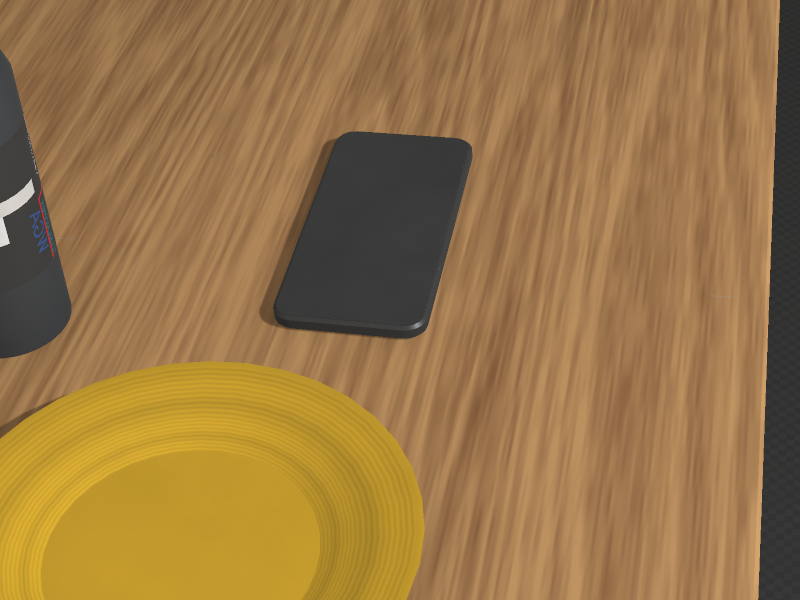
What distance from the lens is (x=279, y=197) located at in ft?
2.758

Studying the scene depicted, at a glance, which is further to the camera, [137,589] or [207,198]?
[207,198]

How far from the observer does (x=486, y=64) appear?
92.8cm

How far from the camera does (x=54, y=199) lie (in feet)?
2.788

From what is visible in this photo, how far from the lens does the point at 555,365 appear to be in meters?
0.732

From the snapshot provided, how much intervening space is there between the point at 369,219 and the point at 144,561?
9.25 inches

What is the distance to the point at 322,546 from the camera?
652 millimetres

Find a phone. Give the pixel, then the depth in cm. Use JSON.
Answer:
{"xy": [376, 236], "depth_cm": 79.8}

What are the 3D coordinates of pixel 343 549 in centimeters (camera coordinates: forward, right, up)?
(64.5, -2.3, -10.2)

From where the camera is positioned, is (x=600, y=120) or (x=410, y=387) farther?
(x=600, y=120)

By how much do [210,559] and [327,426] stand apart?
0.265 feet

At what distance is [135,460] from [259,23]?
37.2cm

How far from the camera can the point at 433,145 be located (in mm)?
855

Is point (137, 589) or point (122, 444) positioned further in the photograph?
point (122, 444)

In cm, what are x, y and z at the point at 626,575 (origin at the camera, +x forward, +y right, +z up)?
(63.8, 9.2, -11.1)

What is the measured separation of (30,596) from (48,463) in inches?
2.71

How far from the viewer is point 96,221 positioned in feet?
2.733

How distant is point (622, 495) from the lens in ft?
2.198
